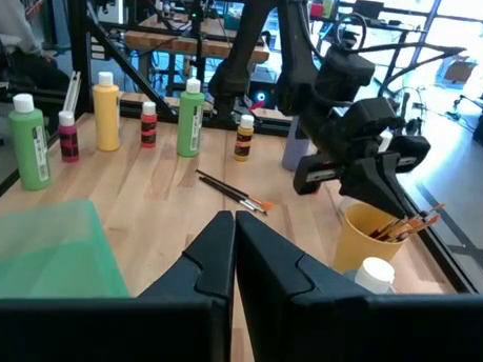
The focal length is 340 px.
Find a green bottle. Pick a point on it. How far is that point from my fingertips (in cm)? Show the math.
Where the fingertips would meet: at (240, 230), depth ~ 10.9 cm
Green bottle: at (26, 119), depth ~ 53.3 cm
Forward = object depth - fingertip depth = 53.3 - 10.9 = 42.4 cm
Right of the fingertips ~ -29.3 cm
Down from the fingertips ~ -10.0 cm
Total distance = sqrt(forward**2 + right**2 + down**2) = sqrt(42.4**2 + (-29.3)**2 + (-10.0)**2) = 52.5 cm
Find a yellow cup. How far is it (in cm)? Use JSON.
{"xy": [365, 219], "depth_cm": 47.7}
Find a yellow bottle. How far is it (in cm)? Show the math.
Position in the image: (106, 92)
Opposite edges: (104, 71), (107, 150)
Apparent size = sqrt((107 - 104)**2 + (150 - 71)**2) = 79 px
Actual size ~ 16.2 cm
Depth = focal length * actual size / apparent size = 340 * 16.2 / 79 = 69.7 cm
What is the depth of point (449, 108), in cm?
367.1
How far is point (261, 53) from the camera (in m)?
1.515
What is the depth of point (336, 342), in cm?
4.2
